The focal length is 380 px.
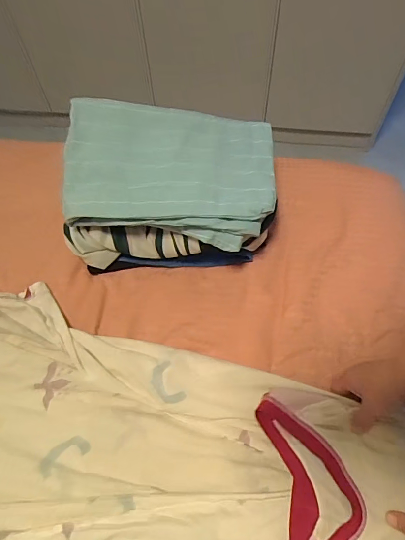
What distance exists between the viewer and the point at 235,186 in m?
0.572

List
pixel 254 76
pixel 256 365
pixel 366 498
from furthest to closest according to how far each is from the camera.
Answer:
pixel 254 76
pixel 256 365
pixel 366 498

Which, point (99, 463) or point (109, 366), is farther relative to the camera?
point (109, 366)

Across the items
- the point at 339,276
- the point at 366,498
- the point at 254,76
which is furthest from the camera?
the point at 254,76

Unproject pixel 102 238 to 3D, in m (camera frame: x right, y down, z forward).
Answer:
(-0.154, -0.050, 0.598)

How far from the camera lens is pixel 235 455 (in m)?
0.497

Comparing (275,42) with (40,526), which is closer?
(40,526)

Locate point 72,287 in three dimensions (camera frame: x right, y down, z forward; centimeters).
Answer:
(-21.7, 2.9, 65.0)

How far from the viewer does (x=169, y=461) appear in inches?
19.31

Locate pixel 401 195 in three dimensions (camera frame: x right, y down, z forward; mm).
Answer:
(380, -142, 702)

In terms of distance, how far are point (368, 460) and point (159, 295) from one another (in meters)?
0.368

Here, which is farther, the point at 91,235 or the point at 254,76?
the point at 254,76

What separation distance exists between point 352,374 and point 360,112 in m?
1.238

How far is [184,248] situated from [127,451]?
0.956ft

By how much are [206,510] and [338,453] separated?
0.170 metres

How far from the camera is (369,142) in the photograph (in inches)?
59.73

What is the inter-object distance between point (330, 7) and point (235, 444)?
1.037m

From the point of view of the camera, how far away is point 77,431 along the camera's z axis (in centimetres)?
51.9

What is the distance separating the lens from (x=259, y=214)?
1.780 ft

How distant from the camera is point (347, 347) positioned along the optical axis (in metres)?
0.560

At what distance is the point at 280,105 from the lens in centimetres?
136.1

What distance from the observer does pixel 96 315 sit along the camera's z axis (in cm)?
60.0

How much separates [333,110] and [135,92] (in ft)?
2.595
